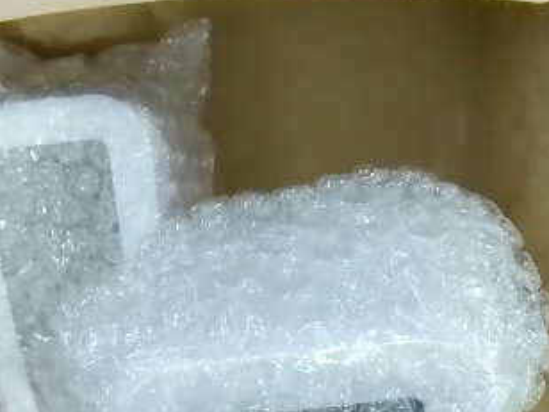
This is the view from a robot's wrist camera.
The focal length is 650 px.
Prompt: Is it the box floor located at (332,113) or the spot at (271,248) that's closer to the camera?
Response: spot at (271,248)

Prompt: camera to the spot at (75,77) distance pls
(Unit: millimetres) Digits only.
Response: 183

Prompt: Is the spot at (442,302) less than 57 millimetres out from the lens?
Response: No

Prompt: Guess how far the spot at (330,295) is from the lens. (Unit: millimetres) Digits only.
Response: 101

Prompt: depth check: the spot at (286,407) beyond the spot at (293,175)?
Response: No

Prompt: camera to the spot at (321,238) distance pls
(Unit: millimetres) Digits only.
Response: 110

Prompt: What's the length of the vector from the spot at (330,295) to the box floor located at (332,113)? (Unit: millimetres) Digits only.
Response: 130

